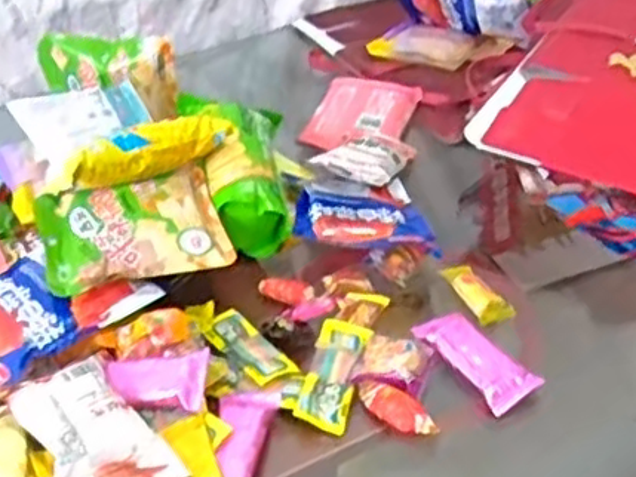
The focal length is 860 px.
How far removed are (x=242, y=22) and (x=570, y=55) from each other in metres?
0.474

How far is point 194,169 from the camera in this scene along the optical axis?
758 mm

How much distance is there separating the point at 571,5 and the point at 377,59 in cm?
22.9

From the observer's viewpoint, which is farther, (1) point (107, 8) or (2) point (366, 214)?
(1) point (107, 8)

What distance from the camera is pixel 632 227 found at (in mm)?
724

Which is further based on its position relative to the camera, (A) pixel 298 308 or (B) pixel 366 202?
(B) pixel 366 202

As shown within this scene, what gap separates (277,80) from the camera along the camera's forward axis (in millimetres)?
1181

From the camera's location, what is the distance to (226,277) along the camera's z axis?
2.384 feet

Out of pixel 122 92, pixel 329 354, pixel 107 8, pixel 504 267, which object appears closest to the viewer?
pixel 329 354

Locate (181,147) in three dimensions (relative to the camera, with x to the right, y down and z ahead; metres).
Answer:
(-0.118, -0.079, 0.739)

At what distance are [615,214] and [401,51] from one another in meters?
0.427

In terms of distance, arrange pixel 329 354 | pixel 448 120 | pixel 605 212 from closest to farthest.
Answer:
pixel 329 354 < pixel 605 212 < pixel 448 120

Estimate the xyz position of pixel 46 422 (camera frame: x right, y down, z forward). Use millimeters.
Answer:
(-180, 123, 564)

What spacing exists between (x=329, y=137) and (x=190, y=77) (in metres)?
0.369

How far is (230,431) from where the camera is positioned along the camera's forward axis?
586mm

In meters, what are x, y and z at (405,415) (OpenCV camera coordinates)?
(0.061, 0.123, 0.600)

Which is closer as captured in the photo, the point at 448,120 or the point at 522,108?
the point at 522,108

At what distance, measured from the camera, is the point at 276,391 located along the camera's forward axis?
2.047ft

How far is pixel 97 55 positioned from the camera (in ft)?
2.910

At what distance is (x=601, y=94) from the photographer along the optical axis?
0.796 m

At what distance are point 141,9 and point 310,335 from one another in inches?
22.00

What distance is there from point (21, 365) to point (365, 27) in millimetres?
684

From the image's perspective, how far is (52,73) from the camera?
89.2cm
